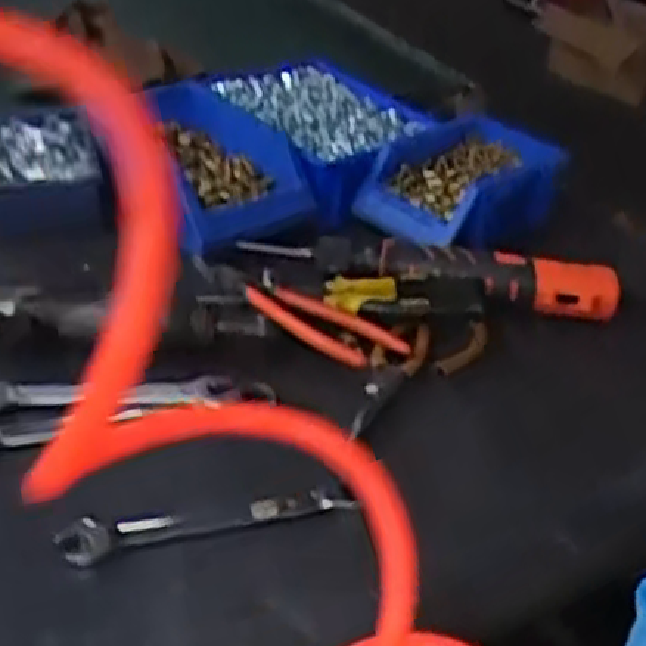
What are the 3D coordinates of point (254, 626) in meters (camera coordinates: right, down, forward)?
(-0.033, 0.149, 0.524)

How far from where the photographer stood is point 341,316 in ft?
2.425

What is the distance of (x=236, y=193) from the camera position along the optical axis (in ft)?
2.818

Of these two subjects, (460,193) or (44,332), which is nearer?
(44,332)

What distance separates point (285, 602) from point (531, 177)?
44.4cm

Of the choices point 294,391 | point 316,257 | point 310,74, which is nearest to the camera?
point 294,391

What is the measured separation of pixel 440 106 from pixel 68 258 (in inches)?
16.51

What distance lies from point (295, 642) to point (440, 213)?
413mm

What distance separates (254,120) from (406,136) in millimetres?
132

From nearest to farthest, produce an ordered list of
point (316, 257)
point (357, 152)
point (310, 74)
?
point (316, 257) → point (357, 152) → point (310, 74)

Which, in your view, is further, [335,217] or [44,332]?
[335,217]

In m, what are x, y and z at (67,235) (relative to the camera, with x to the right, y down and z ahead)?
(-0.204, -0.070, 0.868)

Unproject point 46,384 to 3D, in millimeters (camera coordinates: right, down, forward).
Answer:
(-172, 38, 679)

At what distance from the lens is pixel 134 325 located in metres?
0.212

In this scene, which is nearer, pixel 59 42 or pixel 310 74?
pixel 59 42

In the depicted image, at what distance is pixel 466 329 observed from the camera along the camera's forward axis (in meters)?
0.739

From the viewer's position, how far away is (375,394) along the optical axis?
688 mm

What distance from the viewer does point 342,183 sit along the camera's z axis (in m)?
0.856

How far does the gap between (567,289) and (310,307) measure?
0.617 ft

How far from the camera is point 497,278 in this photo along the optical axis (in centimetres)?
77.2

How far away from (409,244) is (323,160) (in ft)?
0.413

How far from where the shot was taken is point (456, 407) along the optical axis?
682 mm

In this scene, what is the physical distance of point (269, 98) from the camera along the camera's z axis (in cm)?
94.3
